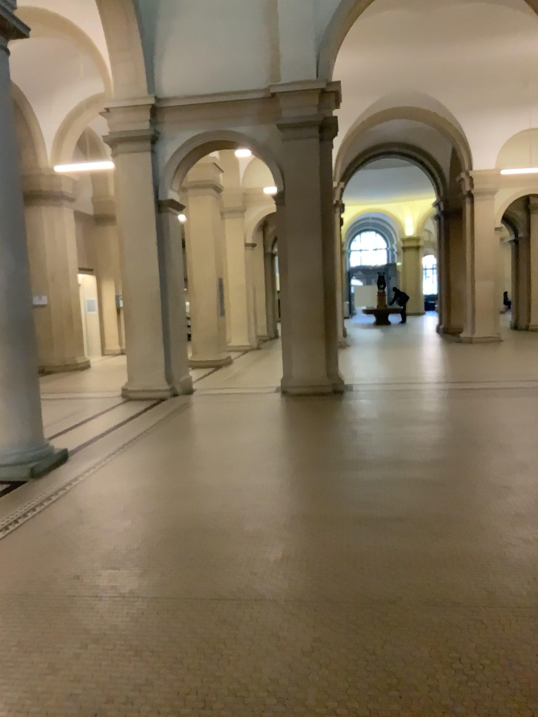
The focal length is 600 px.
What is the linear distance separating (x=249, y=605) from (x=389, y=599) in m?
0.70

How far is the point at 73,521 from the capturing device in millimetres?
4242

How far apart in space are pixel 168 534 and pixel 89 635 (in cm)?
115

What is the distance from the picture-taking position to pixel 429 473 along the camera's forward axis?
16.2ft

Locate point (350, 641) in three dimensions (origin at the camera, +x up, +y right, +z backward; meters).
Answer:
(-1.30, 0.37, -2.67)

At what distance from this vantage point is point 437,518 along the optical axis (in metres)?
4.05

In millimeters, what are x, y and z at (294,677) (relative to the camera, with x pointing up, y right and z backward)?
(-1337, 108, -2451)

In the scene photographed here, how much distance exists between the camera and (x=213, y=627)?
2830 mm

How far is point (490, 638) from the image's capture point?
8.72 ft

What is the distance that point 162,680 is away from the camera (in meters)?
2.46

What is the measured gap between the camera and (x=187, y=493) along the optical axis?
4711 mm

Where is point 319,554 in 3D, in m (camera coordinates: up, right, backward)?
(-1.21, 0.31, -3.56)

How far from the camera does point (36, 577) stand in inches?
134

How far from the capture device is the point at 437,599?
3000mm
